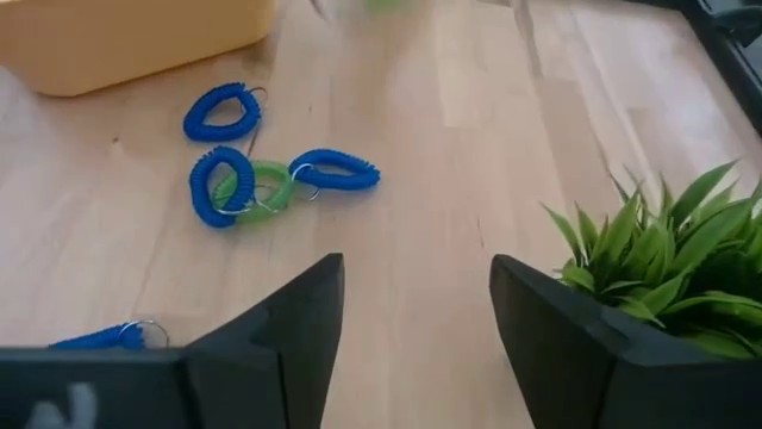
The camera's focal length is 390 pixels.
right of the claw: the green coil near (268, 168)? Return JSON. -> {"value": false}
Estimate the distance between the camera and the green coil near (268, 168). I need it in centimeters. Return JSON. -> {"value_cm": 26.3}
